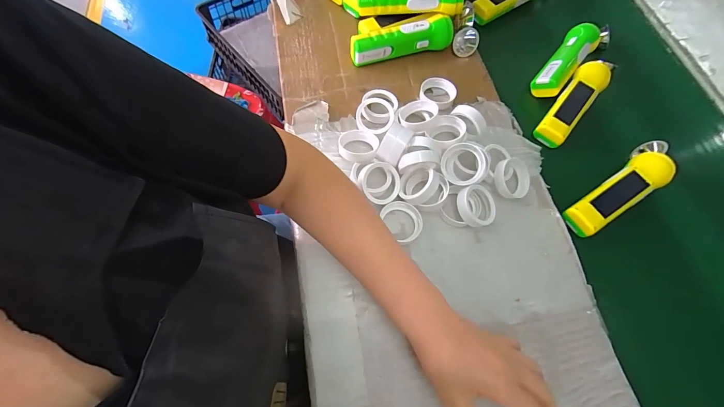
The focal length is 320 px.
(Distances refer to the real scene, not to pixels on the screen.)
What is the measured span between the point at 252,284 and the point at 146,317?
64 millimetres

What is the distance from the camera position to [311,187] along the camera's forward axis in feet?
1.029

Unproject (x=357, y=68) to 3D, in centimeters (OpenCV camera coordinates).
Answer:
(-0.7, -21.2, 50.4)

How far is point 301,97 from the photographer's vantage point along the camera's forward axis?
18.64 inches

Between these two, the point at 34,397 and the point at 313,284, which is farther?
the point at 313,284

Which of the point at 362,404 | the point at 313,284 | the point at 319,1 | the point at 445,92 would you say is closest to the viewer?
the point at 362,404

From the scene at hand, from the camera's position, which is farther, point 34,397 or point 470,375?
point 470,375

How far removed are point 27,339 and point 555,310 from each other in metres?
0.427

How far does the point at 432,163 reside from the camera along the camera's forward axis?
39.6cm

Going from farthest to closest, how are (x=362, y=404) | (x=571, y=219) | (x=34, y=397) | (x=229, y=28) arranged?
1. (x=229, y=28)
2. (x=571, y=219)
3. (x=362, y=404)
4. (x=34, y=397)

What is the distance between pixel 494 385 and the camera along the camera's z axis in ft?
0.881

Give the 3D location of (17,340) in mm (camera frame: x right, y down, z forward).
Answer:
(-140, 55, 131)

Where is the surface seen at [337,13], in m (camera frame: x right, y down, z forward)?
(-0.042, -0.323, 0.547)

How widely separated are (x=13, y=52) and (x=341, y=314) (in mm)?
313

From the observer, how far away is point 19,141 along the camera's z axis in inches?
5.10

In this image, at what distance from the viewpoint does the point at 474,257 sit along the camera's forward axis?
0.392 m

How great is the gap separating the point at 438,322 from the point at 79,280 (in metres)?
0.254

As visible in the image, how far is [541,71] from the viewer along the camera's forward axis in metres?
0.479

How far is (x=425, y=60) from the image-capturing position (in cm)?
52.1

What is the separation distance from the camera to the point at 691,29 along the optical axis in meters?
0.532

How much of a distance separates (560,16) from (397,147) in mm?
501

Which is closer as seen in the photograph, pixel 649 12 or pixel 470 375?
pixel 470 375

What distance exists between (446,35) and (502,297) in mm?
386
